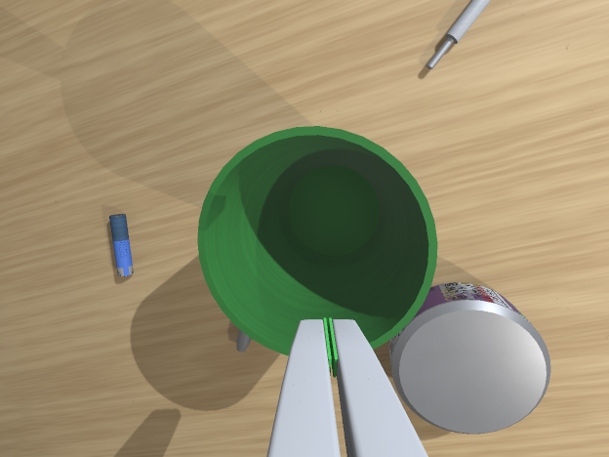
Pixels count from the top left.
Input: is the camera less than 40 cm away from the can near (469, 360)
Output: Yes.
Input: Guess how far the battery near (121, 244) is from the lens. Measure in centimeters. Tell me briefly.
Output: Approximately 24.6 cm.
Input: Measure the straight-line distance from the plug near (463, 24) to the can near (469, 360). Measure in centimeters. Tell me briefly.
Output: My estimate is 18.1 cm.
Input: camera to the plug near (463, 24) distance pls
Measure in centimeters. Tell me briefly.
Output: 18.5 cm, roughly.
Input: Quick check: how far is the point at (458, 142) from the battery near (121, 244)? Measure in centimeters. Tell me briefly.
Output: Around 23.1 cm, point to point.
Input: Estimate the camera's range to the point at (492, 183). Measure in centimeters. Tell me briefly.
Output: Roughly 20.6 cm.
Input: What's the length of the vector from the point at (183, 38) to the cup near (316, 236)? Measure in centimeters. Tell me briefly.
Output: The distance is about 15.0 cm.
